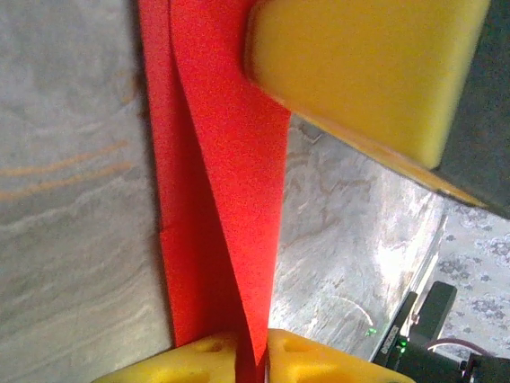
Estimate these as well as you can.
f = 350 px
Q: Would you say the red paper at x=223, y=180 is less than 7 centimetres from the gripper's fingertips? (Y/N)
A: Y.
